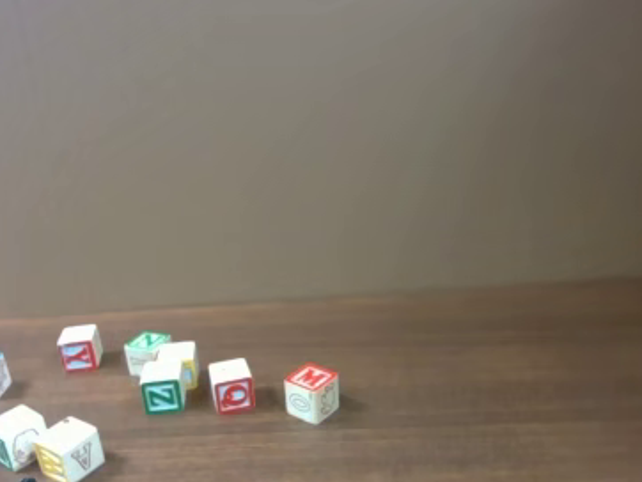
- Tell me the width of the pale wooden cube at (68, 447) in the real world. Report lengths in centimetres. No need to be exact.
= 5
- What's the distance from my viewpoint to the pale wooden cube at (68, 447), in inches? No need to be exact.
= 15
